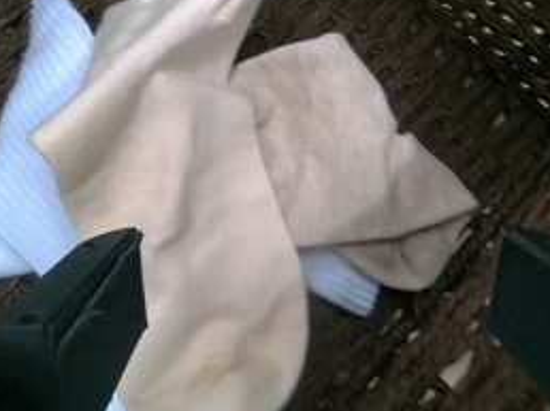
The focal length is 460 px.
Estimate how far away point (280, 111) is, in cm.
19.0
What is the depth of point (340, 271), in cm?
19.3
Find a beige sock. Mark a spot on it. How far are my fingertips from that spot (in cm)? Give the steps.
Where the fingertips would meet: pixel (315, 250), depth ≈ 11.2 cm
Beige sock: pixel (374, 199), depth ≈ 18.2 cm
Ahead = object depth - fingertip depth = 18.2 - 11.2 = 7.0 cm
Right of the fingertips ≈ 3.0 cm
Down from the fingertips ≈ -1.6 cm
Total distance = √(ahead² + right² + down²) = √(7.0² + 3.0² + (-1.6)²) = 7.8 cm
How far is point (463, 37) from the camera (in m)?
0.213
